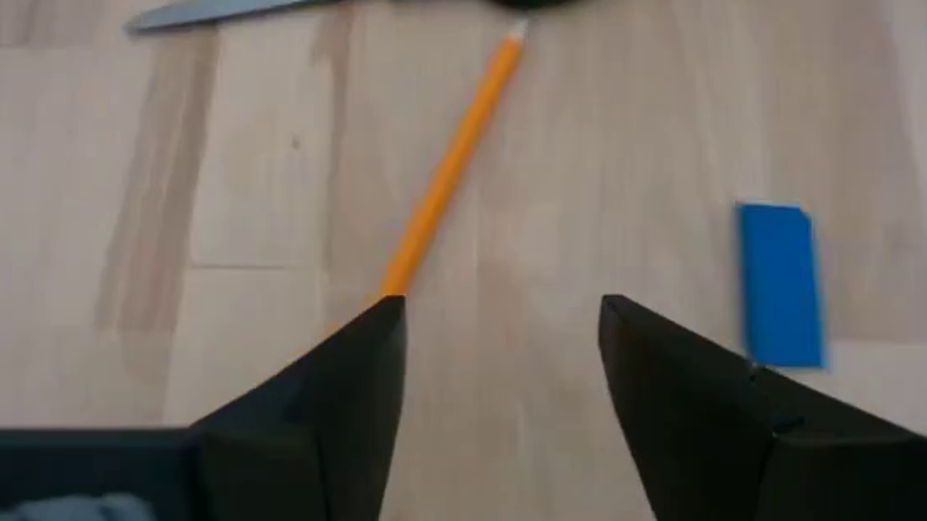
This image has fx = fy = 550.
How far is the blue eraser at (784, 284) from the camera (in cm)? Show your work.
Actual span ~ 2.2 cm
Edge pixels: (741, 287), (817, 283)
Span in pixels = sqrt((817 - 741)**2 + (287 - 283)**2) = 76 px
Depth = focal length * actual span / span in pixels = 550 * 2.2 / 76 = 15.9 cm
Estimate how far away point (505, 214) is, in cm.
17.6
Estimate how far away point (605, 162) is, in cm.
17.9
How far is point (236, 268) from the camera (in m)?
0.174
